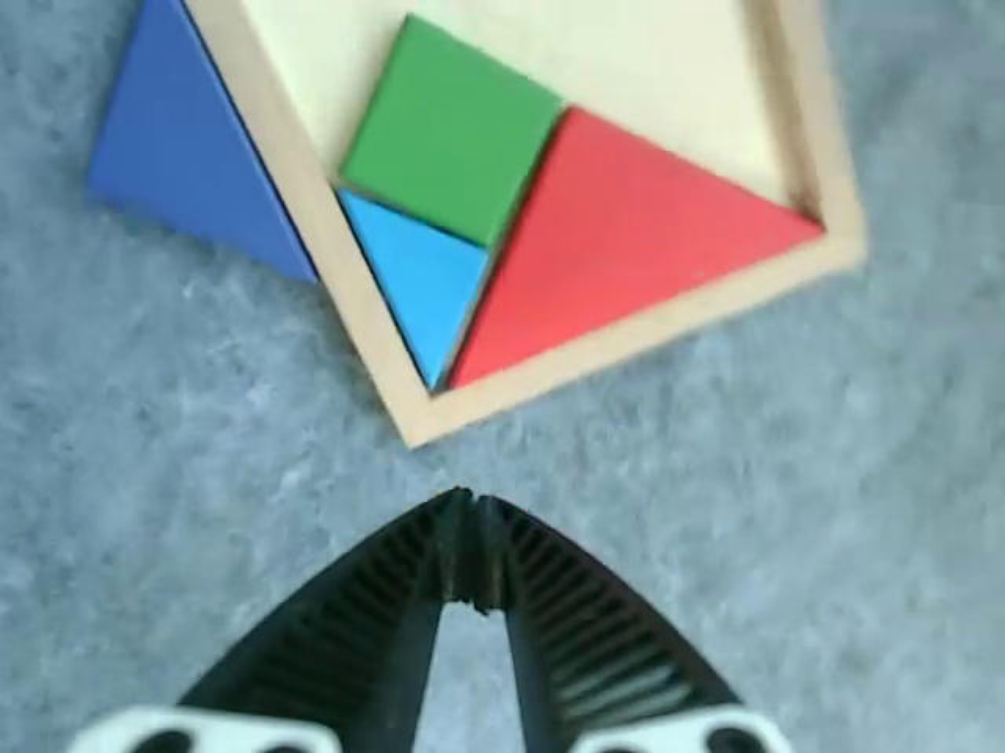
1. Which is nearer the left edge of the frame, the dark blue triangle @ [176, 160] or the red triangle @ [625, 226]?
The dark blue triangle
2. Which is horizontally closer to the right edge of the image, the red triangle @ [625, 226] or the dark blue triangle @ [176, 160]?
The red triangle
